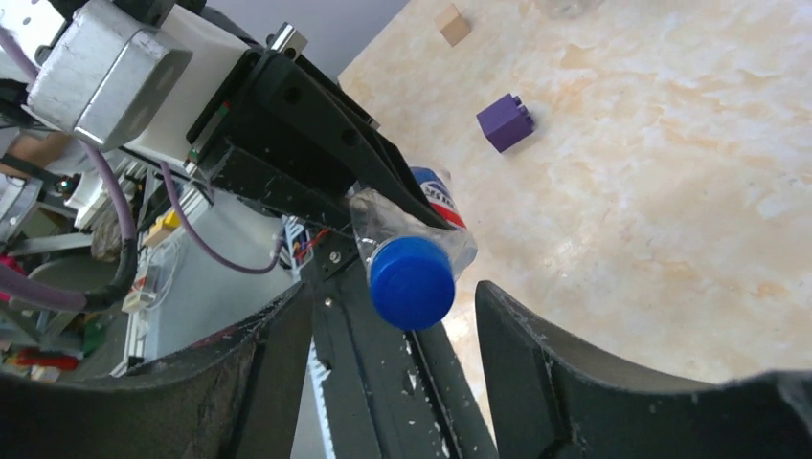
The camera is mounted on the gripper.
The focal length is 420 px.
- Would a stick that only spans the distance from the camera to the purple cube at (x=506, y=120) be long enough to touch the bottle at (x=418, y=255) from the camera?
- Yes
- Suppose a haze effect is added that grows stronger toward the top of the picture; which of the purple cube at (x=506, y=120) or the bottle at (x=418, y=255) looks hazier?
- The purple cube
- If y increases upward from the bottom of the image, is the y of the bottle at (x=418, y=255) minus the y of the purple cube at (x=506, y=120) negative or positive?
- Negative
